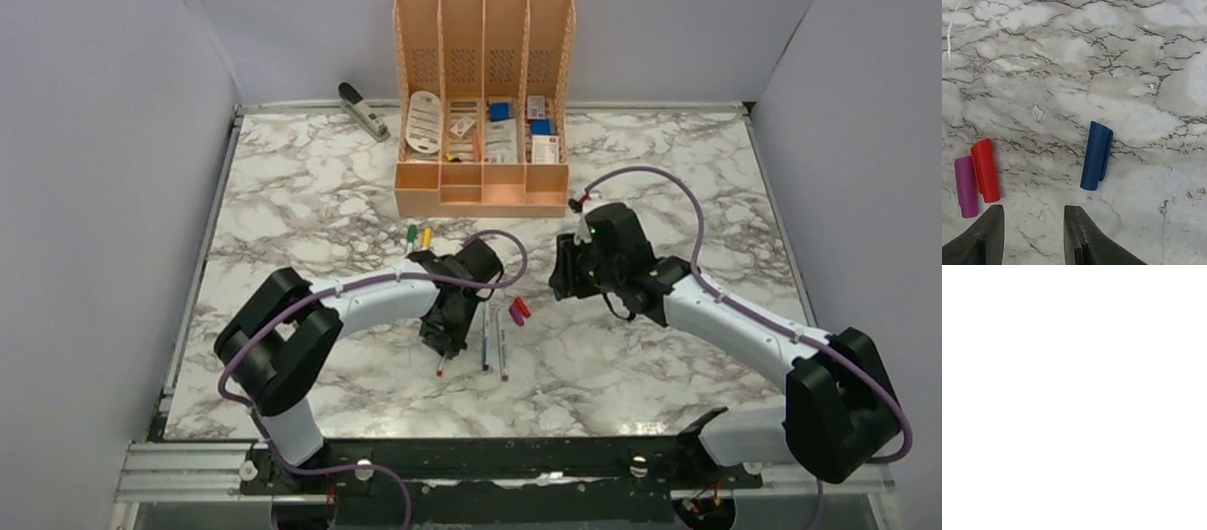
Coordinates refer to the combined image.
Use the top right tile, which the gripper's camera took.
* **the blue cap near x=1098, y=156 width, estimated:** 0.5 inches.
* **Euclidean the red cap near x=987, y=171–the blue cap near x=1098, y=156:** 2.9 inches.
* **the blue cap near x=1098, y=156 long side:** 1.6 inches.
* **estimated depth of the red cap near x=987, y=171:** 9.1 inches.
